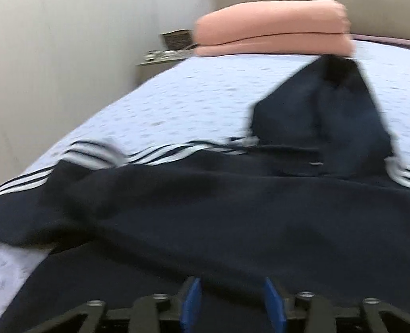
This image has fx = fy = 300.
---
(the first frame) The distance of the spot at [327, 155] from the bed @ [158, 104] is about 44.9 cm.
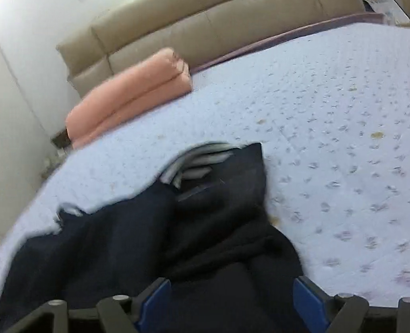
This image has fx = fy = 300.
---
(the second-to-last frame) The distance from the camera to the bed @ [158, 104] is 69.8 cm.
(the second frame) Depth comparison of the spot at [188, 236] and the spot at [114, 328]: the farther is the spot at [188, 236].
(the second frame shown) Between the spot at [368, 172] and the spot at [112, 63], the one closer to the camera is the spot at [368, 172].
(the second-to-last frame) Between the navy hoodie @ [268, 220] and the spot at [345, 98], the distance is 32.8 cm.
